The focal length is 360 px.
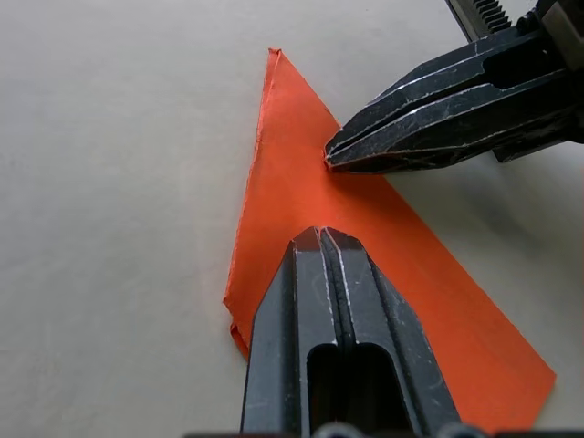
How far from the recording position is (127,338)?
0.082m

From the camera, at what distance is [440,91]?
10.7 cm

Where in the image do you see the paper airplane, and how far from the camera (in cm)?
(302, 191), 11.1 cm

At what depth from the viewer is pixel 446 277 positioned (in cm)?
11.5

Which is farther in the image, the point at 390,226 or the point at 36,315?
the point at 390,226

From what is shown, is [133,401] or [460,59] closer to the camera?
[133,401]

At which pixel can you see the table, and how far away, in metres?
(109, 182), 0.099 metres

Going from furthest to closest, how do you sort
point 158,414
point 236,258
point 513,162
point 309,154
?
1. point 513,162
2. point 309,154
3. point 236,258
4. point 158,414

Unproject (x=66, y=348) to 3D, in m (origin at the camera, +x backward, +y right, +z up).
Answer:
(-0.078, -0.049, -0.029)

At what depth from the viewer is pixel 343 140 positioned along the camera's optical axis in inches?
4.59

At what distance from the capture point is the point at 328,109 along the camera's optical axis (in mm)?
138

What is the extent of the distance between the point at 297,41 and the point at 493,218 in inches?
4.31

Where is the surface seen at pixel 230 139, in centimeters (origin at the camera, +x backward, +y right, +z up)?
(-12.0, -2.0, 2.6)

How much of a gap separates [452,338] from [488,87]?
74 millimetres

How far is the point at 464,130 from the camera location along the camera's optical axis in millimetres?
105

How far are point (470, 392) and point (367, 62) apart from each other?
135mm

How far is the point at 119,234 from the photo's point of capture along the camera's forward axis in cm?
9.4

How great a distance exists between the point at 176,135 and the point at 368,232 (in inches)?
2.67

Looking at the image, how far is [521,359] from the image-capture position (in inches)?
4.31
